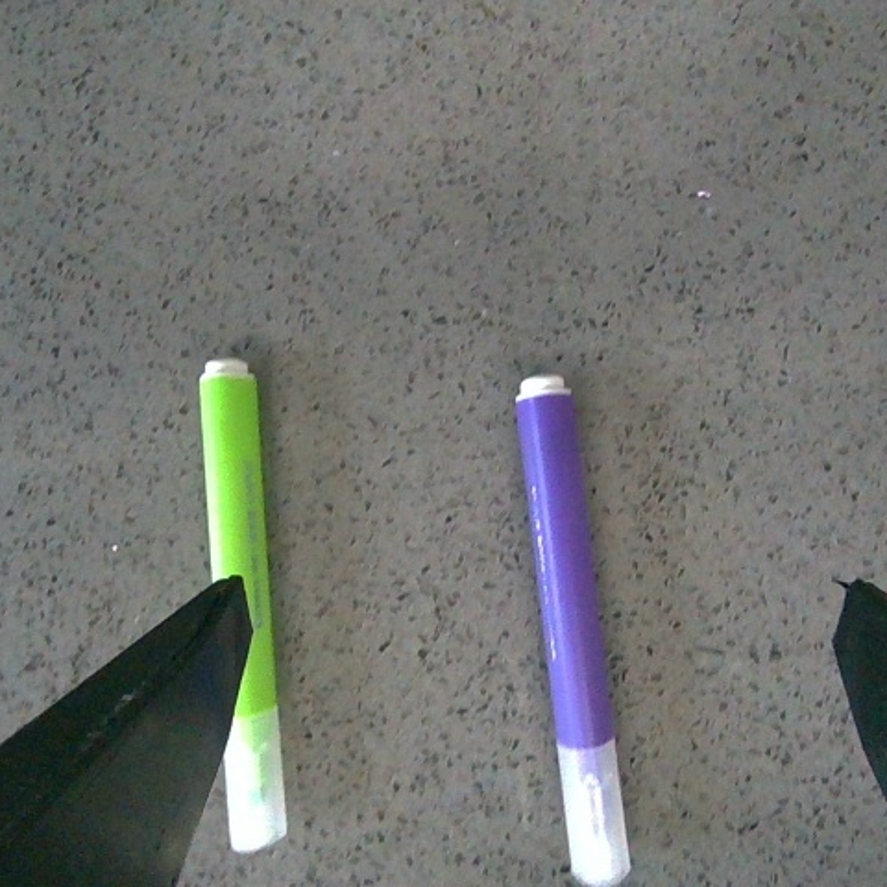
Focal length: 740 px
The depth of the purple pen at pixel 594,817 is 7.1 inches.
From the hand's current position, the purple pen at pixel 594,817 is to the right.
In the tool frame, the up-or-down offset from the tool line to the purple pen at pixel 594,817 is 3.9 inches down.
